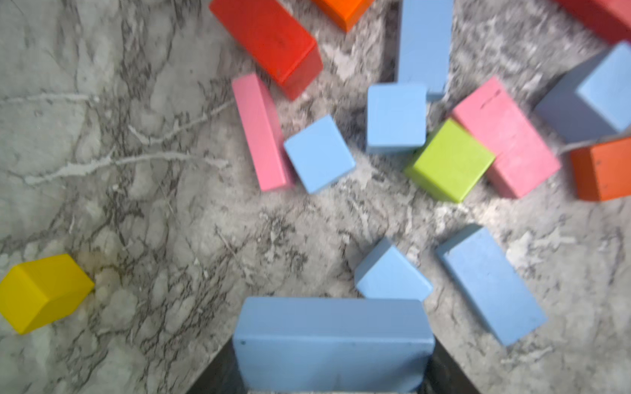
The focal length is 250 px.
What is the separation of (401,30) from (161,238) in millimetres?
193

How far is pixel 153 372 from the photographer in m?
0.180

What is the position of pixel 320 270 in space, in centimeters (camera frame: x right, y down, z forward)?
(0.4, 4.4, 16.3)

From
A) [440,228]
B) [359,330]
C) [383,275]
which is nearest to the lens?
[359,330]

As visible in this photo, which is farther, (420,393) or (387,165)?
(387,165)

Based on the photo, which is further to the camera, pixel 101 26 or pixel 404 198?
pixel 101 26

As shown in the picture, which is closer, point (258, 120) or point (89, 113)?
point (258, 120)

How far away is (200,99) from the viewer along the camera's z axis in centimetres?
16.9

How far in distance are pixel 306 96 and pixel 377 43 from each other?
0.175 feet

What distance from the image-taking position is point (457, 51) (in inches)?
5.81

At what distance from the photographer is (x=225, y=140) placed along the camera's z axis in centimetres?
16.8

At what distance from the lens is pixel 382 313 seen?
0.076 meters

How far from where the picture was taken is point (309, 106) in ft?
0.526

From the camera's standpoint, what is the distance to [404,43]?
13.7cm

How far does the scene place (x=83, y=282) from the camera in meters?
0.177

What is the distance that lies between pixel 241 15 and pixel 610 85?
184 millimetres

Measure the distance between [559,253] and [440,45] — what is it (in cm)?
13.3

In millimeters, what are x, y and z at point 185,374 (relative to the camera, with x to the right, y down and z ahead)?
(-88, 113, 177)

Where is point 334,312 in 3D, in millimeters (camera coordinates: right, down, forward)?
(6, 33, 77)

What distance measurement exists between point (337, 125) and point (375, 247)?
7.5 centimetres

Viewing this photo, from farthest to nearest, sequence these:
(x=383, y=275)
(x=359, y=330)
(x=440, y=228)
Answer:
(x=440, y=228), (x=383, y=275), (x=359, y=330)

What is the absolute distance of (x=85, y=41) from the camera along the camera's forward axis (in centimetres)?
17.9

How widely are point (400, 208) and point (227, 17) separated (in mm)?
139
